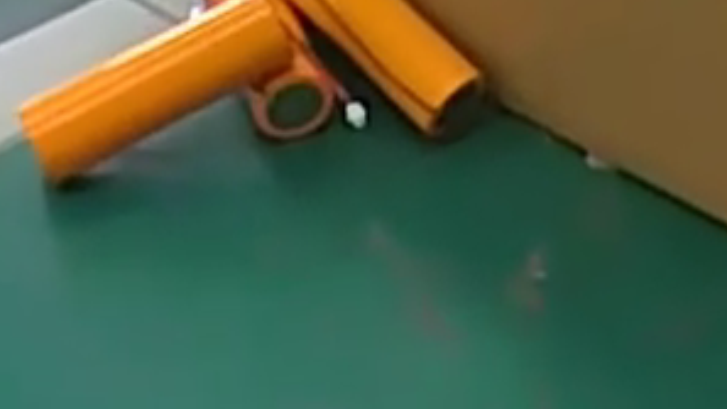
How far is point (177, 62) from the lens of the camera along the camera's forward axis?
0.467m

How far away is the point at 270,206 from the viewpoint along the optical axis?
1.568 feet

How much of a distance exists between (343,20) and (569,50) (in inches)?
2.46

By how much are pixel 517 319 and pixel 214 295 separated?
0.075 meters

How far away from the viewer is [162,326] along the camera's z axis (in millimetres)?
441

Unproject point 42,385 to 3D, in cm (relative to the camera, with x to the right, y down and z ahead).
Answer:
(-7.6, 4.3, 42.7)

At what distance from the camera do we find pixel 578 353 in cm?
43.3

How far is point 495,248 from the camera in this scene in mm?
460

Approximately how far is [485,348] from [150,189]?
10.7 cm

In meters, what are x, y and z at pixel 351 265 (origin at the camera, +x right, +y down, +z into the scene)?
(-0.003, 0.015, 0.457)

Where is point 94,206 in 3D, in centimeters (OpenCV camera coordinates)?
(-7.0, 0.1, 47.6)

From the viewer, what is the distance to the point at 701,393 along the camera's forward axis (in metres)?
0.426

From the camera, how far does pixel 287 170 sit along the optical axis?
489 millimetres

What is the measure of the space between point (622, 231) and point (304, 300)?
85 mm

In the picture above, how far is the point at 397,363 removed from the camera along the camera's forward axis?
0.428 metres

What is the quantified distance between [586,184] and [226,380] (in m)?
0.115

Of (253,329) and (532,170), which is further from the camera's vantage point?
(532,170)

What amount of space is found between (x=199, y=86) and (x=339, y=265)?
0.060 m

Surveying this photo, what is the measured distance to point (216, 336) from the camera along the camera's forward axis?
43.9 centimetres
